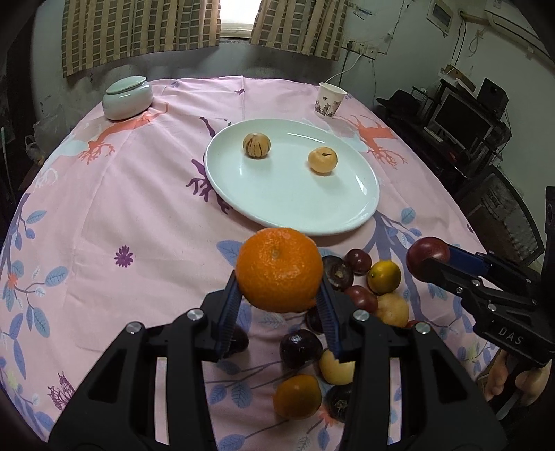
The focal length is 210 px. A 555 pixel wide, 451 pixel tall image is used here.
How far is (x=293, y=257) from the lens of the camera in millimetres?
100

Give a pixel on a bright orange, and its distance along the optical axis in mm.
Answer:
[279,270], 95 mm

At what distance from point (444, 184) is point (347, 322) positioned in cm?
113.3

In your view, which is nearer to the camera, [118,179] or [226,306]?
[226,306]

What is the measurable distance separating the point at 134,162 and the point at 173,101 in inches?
9.88

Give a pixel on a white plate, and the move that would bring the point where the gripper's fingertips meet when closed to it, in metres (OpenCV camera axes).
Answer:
(295, 205), offset (0.023, -0.054, 0.144)

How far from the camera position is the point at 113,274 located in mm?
173

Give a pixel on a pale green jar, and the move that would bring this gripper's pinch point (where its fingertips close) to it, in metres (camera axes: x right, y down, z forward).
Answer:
(127, 98), offset (-0.342, -0.312, 0.205)

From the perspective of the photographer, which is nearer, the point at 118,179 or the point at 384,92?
the point at 118,179

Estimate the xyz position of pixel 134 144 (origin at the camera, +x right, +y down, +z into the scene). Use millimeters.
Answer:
(-260, -137, 308)

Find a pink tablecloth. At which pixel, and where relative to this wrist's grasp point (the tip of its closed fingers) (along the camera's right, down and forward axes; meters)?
[145, 194], offset (-0.177, -0.070, 0.116)

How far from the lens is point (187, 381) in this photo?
0.044m

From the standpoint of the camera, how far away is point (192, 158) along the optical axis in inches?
11.76

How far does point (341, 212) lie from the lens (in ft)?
0.921

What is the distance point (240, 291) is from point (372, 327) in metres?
0.068

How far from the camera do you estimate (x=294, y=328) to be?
0.180 m

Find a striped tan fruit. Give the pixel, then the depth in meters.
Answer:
(256,146), 0.301 meters

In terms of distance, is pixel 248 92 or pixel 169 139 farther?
pixel 248 92

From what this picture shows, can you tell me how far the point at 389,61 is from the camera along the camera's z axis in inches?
37.97

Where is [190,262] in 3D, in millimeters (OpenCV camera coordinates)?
(-90, 43, 204)

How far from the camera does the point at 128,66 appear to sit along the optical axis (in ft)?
2.287

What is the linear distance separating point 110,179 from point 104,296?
187 mm
